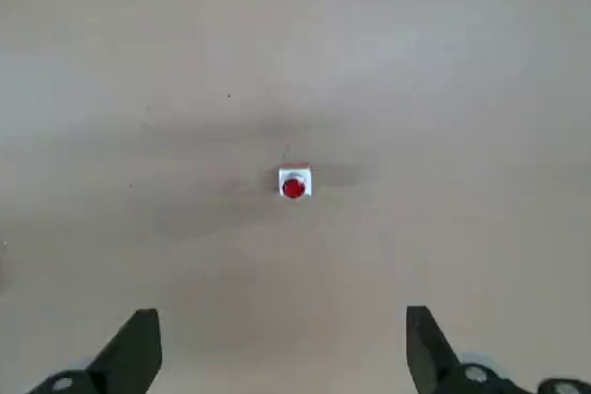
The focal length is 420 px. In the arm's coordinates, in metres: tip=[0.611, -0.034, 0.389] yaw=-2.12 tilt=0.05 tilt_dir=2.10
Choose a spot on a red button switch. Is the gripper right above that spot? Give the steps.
Red button switch: pixel (295, 185)
Going straight down, the gripper lands at: (312, 157)
Offset right in the picture ≈ -0.019 m
Offset up in the picture ≈ -0.026 m
Picture right, in the arm's axes = (cos(yaw), sin(yaw)) = (cos(-2.12), sin(-2.12)) = (-0.522, -0.853)
Picture up, in the arm's axes = (-sin(yaw), cos(yaw)) = (0.853, -0.522)
Move = offset right × picture right + offset up × picture up = -0.019 × (-0.522, -0.853) + (-0.026) × (0.853, -0.522) = (-0.012, 0.030) m
New position = tip + move = (0.611, -0.034) + (-0.012, 0.030) = (0.599, -0.004) m
Length of the move = √((-0.012)² + 0.030²) = 0.032 m
Lined up (within 0.02 m)? 0.032 ≥ 0.02, so no
